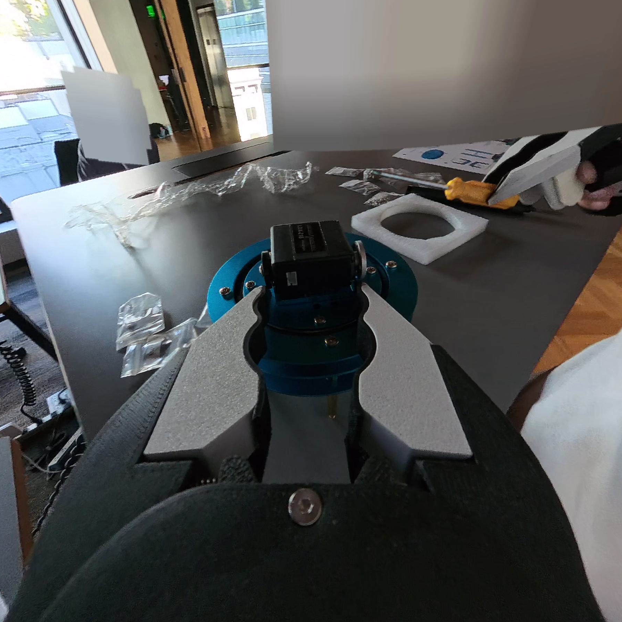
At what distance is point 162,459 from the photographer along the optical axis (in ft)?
0.20

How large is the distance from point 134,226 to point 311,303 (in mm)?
377

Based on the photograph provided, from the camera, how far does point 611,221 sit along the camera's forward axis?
13.24 inches

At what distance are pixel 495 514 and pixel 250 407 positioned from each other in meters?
0.06

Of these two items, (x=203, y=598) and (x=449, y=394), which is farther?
(x=449, y=394)

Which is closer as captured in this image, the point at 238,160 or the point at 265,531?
the point at 265,531

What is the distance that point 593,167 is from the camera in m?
0.22

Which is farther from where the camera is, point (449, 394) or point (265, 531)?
point (449, 394)

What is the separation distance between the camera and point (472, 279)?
273 millimetres

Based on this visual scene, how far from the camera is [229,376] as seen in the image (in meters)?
0.08

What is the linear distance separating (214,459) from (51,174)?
3805 mm

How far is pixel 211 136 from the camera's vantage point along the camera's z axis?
4.20 metres

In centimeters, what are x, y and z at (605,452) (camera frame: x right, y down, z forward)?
(14.7, 7.1, 13.6)

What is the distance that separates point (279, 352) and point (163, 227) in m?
0.35

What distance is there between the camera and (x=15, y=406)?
1471 mm

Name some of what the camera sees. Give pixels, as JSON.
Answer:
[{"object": "lit green sign", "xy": [151, 11]}, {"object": "coiled black cable", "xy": [19, 372]}]

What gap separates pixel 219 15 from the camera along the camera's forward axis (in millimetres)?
2935

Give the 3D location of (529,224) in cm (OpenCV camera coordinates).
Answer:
(27.2, -10.7, 34.3)
